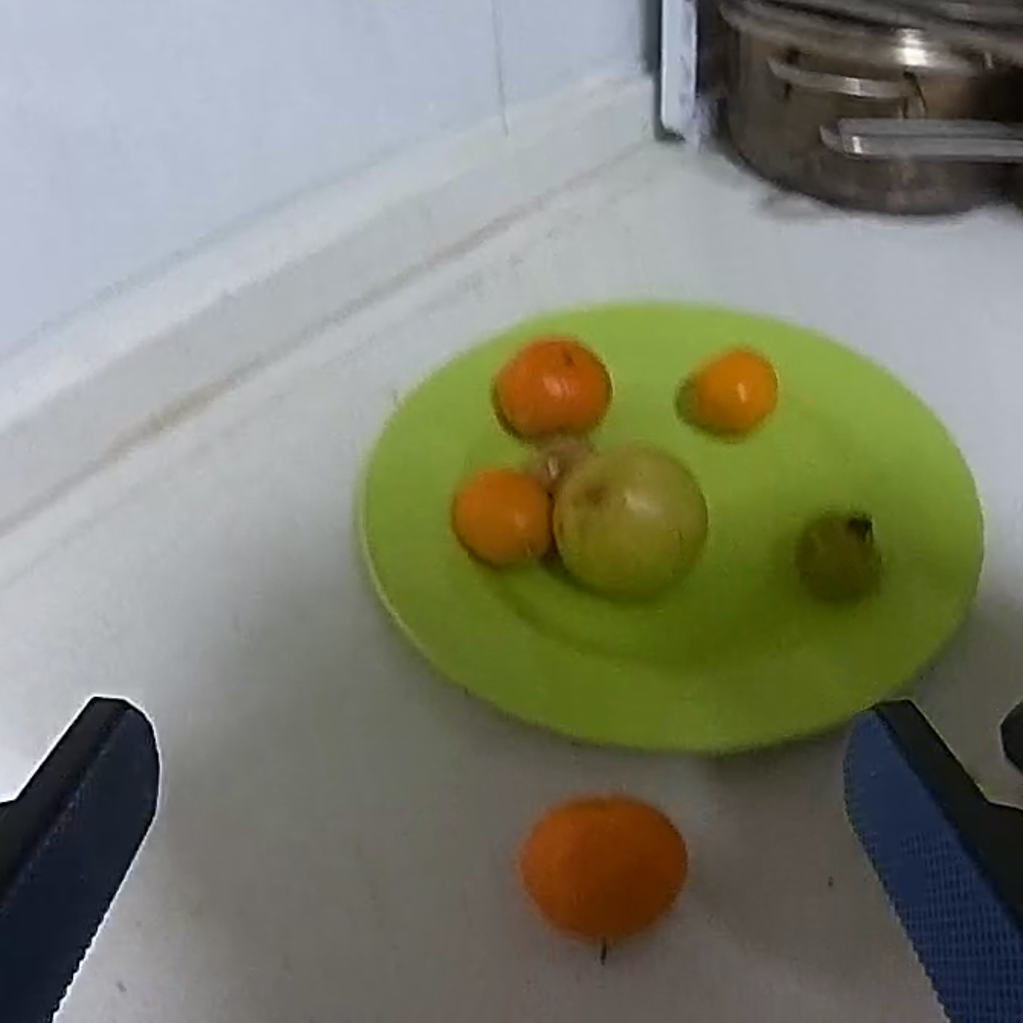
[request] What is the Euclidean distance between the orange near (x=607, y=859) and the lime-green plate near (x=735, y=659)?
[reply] 9.3 centimeters
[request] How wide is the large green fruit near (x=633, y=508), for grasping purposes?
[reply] 4.8 centimeters
